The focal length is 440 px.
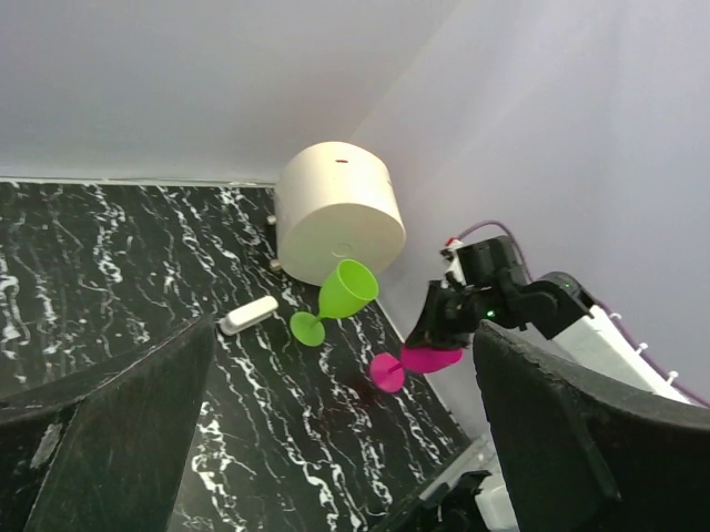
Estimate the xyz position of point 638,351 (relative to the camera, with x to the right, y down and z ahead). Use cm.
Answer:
(33.7, 9.6, 49.6)

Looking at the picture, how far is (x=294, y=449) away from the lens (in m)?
0.658

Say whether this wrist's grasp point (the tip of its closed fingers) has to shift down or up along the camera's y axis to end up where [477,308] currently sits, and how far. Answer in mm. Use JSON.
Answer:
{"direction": "down", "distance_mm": 33}

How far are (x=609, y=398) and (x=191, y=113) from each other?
818 mm

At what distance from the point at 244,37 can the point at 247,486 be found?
26.90 inches

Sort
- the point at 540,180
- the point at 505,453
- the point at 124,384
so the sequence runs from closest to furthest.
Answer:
1. the point at 124,384
2. the point at 505,453
3. the point at 540,180

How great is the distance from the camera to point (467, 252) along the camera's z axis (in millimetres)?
563

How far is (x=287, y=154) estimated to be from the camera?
1.009m

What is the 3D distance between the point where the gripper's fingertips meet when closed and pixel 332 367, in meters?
0.676

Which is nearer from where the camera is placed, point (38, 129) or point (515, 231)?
point (38, 129)

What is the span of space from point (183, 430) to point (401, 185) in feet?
3.039

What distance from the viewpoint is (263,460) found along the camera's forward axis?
0.620 metres

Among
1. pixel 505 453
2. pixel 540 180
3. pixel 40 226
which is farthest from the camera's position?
pixel 540 180

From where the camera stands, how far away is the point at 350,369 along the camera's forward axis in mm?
828

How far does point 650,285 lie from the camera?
67.6 cm

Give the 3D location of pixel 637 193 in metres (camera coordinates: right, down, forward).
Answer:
(0.457, -0.119, 0.677)

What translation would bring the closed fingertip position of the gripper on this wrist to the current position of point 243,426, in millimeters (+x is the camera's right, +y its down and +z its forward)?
(-149, 211, 483)

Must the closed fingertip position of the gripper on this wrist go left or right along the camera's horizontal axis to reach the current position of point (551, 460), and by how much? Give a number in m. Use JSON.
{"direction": "right", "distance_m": 0.045}

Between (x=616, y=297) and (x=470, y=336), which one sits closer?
(x=470, y=336)

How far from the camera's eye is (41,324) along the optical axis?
1.811 ft

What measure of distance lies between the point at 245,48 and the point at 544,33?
516 millimetres

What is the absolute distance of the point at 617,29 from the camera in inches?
26.54

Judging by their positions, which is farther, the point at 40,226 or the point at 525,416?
the point at 40,226

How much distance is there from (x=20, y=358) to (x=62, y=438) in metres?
0.567

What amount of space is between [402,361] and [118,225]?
519 millimetres

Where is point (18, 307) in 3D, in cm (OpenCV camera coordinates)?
(-41.9, 4.9, 54.8)

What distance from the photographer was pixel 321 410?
2.398 feet
